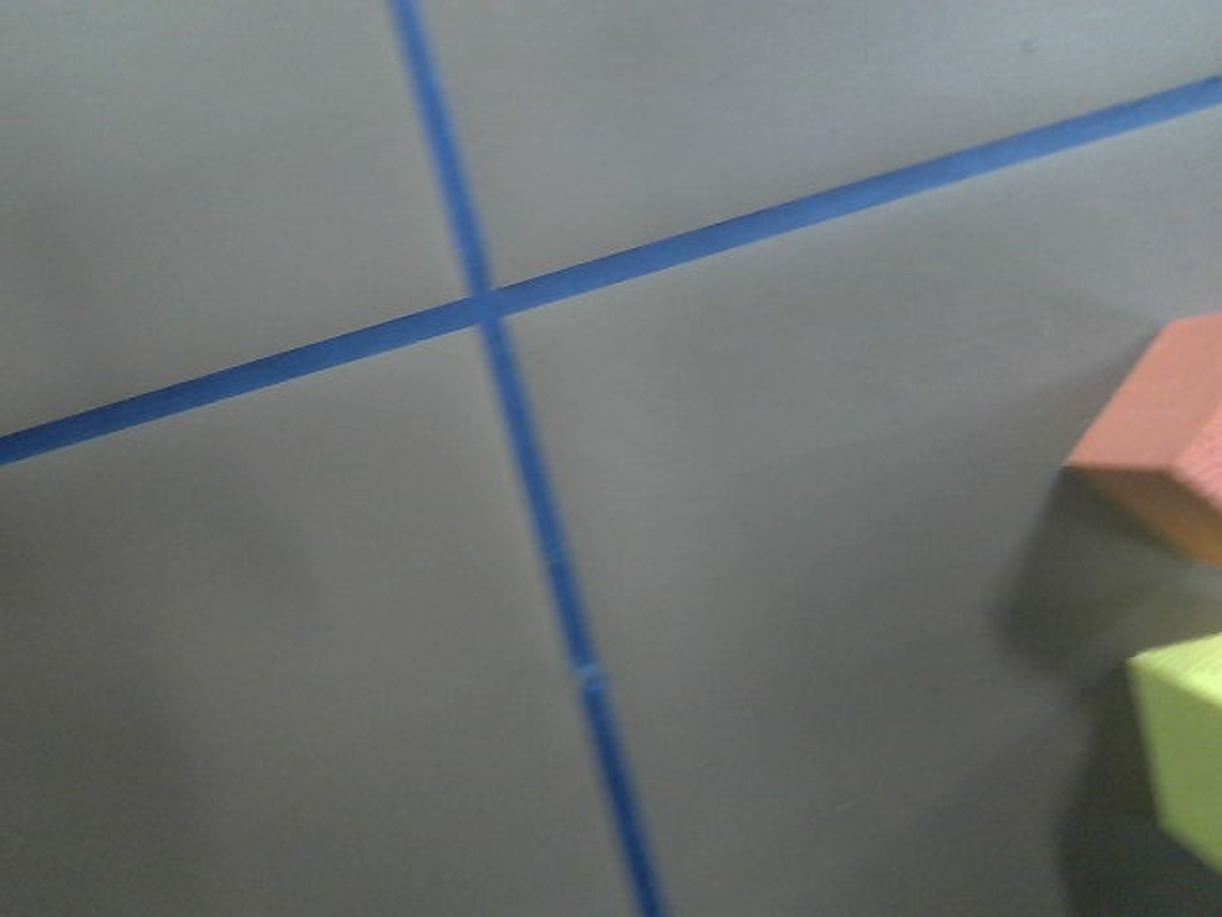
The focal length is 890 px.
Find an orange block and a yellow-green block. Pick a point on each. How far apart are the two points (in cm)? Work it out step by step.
Orange block: at (1152, 449), depth: about 26.5 cm
Yellow-green block: at (1177, 679), depth: about 28.6 cm
Offset across the image: about 7.7 cm
Depth offset = 28.6 - 26.5 = 2.1 cm
Distance = sqrt(offset across the image^2 + depth offset^2) = sqrt(7.7^2 + 2.1^2) = 8.0 cm
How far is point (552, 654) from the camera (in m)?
0.31
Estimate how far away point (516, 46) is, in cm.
30.8
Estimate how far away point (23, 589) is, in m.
0.32
